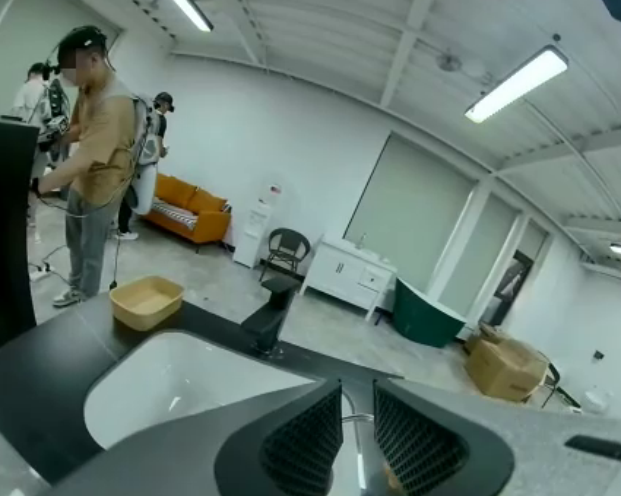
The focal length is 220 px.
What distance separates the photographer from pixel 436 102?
2228 mm

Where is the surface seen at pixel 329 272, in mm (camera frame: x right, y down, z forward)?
(231, 299, 2730)

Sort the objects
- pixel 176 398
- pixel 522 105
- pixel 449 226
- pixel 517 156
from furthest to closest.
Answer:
pixel 449 226, pixel 517 156, pixel 522 105, pixel 176 398

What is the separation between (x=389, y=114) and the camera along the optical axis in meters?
2.906

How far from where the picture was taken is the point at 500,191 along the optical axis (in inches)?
106.26

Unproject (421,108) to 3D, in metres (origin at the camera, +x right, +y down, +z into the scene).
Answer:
(1.394, -1.941, 2.502)

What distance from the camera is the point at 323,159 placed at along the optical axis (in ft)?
10.211

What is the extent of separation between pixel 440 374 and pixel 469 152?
3.040m

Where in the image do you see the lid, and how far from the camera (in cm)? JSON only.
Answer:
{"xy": [355, 477], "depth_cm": 23.6}

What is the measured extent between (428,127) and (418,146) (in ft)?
1.188

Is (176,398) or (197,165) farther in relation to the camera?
(197,165)

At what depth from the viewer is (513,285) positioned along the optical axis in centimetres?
296.4

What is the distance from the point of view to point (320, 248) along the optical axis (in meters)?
2.701

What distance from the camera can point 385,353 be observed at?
2.054 metres

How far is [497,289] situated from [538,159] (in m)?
2.438

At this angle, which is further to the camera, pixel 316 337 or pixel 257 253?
pixel 257 253

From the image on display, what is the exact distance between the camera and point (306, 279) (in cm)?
278.1

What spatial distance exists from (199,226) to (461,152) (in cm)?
380.8
